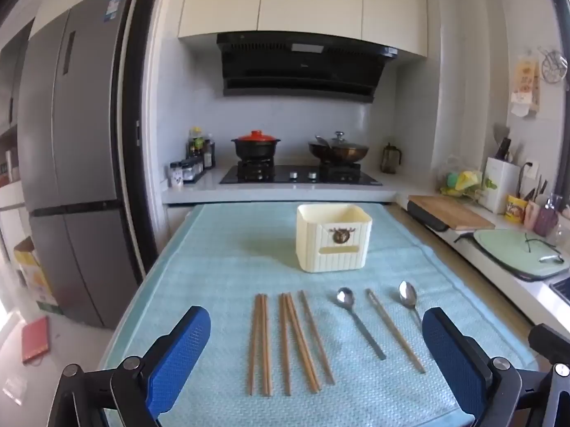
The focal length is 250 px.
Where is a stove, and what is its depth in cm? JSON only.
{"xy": [256, 171], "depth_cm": 118.5}
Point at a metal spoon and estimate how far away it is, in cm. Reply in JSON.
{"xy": [345, 295], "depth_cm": 49.2}
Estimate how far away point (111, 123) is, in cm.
68.8
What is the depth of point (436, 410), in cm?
27.2
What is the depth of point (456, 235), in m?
0.698
